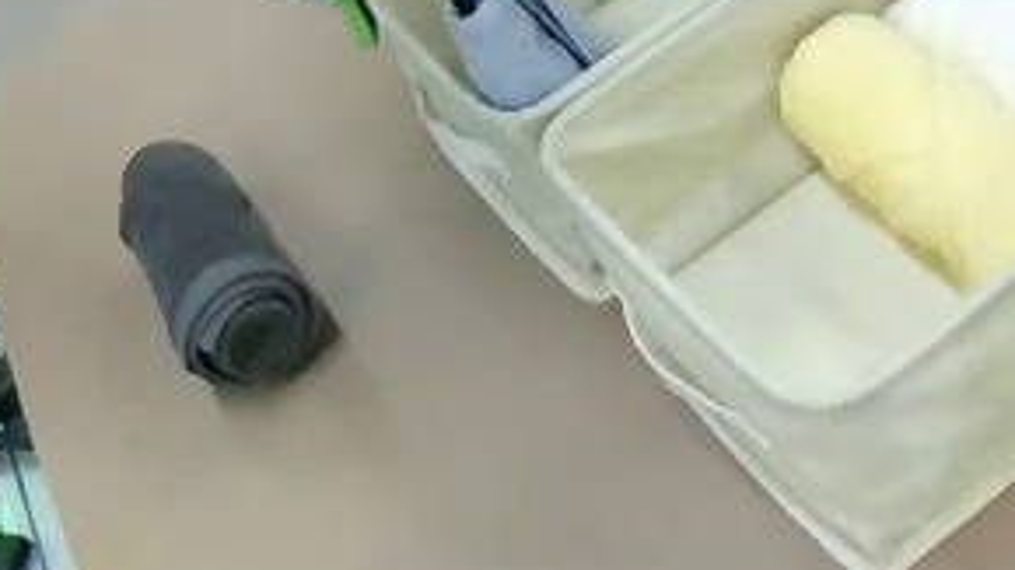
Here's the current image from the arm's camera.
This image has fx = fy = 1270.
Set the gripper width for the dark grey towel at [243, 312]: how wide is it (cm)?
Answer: 7.5 cm.
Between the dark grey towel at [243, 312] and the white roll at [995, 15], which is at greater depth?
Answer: The dark grey towel.
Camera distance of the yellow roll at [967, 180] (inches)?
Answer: 21.7 in.
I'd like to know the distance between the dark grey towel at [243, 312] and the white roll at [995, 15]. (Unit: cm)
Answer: 42.8 cm.
